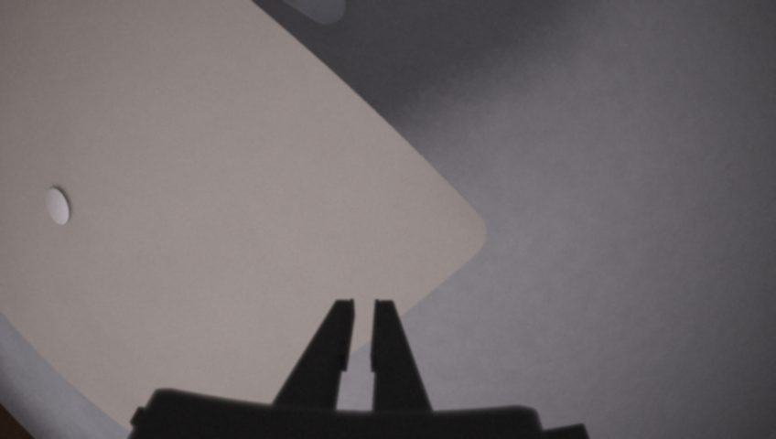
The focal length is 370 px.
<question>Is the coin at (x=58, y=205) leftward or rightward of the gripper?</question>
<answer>left</answer>
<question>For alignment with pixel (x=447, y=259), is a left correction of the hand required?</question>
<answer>no</answer>
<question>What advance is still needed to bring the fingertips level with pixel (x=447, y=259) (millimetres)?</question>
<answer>57 millimetres</answer>
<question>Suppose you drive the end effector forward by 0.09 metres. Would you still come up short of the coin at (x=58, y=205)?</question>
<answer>no</answer>
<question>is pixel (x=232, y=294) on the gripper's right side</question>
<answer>no</answer>
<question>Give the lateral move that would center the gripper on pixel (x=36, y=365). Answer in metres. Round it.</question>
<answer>0.35 metres left</answer>
